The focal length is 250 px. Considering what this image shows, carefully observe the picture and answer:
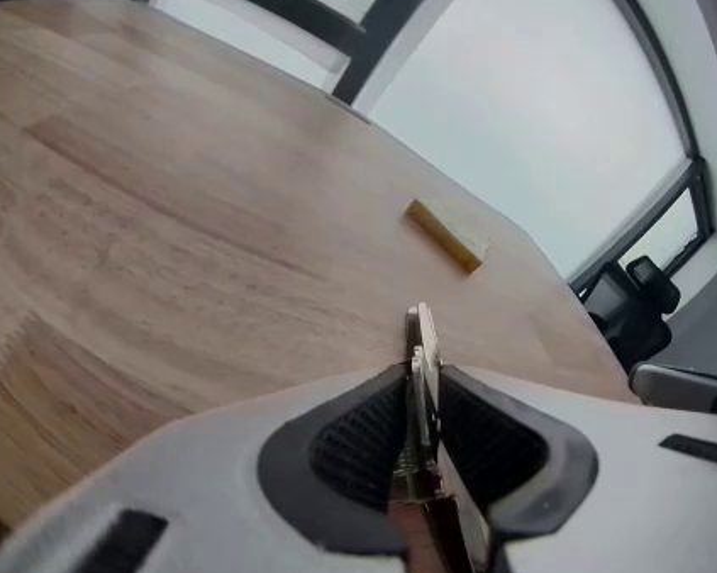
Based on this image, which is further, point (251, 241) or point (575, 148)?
point (575, 148)

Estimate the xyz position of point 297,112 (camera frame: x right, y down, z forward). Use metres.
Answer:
(-0.102, -0.250, 0.330)

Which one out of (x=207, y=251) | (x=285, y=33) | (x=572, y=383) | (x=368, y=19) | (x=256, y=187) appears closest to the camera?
(x=207, y=251)

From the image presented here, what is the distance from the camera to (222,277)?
0.428ft

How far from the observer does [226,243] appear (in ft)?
0.47

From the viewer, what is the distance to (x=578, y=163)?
2.591 ft

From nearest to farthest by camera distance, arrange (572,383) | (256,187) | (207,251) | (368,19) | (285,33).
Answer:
(207,251), (256,187), (572,383), (368,19), (285,33)

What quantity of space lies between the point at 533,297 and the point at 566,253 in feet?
4.10

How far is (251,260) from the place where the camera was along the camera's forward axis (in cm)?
14.6

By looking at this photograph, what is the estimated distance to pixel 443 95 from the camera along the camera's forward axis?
717 millimetres

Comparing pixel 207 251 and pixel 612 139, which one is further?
pixel 612 139

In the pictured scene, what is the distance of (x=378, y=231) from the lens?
0.23m

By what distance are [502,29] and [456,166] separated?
0.56 metres

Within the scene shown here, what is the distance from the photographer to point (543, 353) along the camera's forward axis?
0.24m

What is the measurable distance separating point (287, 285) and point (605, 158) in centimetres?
144.0

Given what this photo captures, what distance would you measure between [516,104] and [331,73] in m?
0.70

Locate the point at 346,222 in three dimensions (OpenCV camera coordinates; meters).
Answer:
(-0.011, -0.054, 0.217)

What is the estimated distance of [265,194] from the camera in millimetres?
185

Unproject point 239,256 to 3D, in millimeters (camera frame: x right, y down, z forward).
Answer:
(-67, -15, 143)

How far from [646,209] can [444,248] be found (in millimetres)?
1673

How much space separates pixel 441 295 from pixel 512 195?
1.05 meters

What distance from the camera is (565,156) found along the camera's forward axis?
78.4cm

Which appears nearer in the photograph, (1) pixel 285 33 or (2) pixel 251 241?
(2) pixel 251 241
